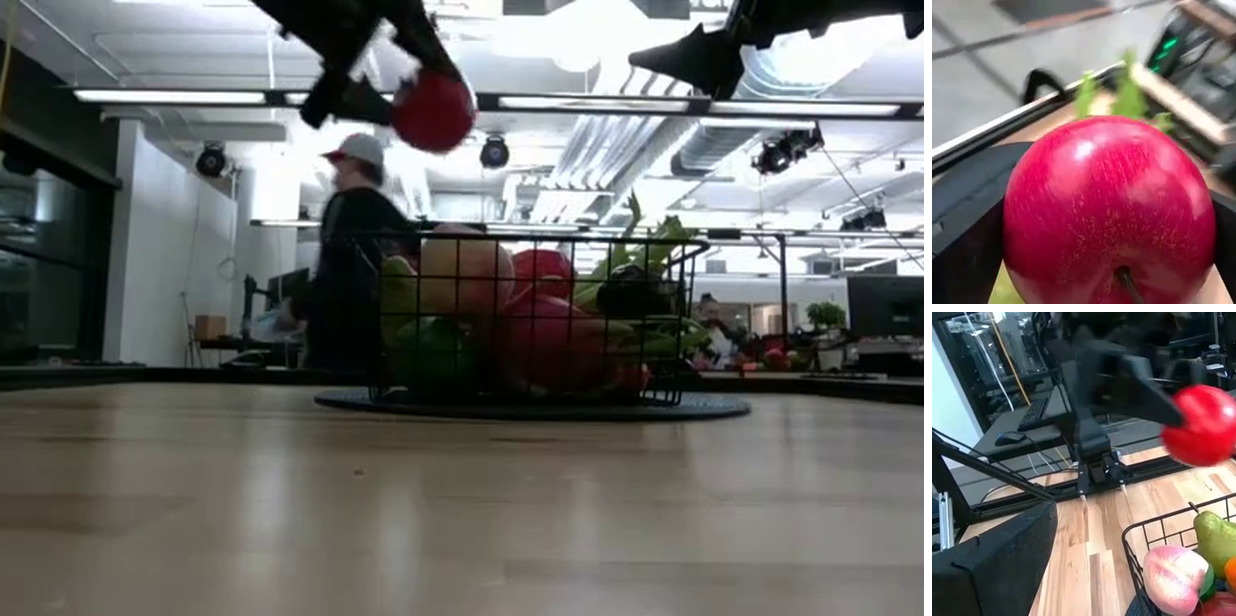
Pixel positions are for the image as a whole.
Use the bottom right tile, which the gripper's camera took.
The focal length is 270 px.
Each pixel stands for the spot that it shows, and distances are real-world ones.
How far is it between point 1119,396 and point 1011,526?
193 millimetres

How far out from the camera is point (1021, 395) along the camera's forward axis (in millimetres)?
3680

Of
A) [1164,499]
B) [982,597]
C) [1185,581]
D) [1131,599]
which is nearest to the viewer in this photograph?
[982,597]

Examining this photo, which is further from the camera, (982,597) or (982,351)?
(982,351)

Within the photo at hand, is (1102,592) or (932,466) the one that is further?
(932,466)

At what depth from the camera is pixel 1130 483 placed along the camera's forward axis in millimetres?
715

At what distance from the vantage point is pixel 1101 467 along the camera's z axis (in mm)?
717

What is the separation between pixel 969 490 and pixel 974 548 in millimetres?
2953

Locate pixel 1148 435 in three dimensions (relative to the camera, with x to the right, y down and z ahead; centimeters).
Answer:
(78.8, -34.3, 323.1)

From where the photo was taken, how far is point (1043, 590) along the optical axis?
1.608 feet

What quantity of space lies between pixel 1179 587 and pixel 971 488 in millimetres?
2821

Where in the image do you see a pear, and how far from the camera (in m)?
(1223,542), 0.319 m

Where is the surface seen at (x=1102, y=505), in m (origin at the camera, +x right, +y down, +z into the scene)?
(0.047, 0.101, 0.665)

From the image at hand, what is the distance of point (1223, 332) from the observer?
6.659ft

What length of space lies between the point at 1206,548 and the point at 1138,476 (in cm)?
39.2

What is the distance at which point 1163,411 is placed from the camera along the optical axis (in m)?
0.231

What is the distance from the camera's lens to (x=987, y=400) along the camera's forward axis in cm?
375.5

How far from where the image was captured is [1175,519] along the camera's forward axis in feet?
1.775
